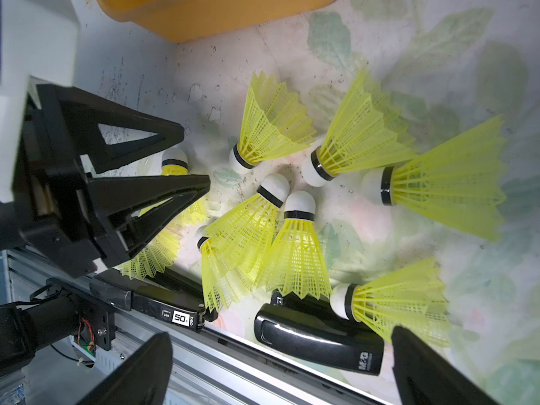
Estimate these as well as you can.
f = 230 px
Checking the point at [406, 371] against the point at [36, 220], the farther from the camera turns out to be the point at [36, 220].
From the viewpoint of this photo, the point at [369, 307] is 0.168m away.
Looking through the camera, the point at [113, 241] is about 0.144m away.
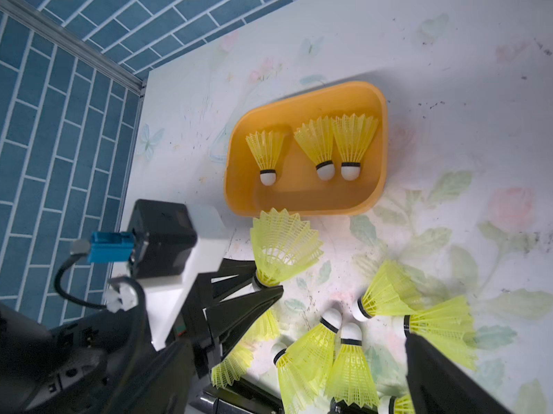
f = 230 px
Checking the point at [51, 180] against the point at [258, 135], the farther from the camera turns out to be the point at [51, 180].
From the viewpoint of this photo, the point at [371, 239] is 0.311m away.
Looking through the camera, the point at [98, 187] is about 0.696m away.
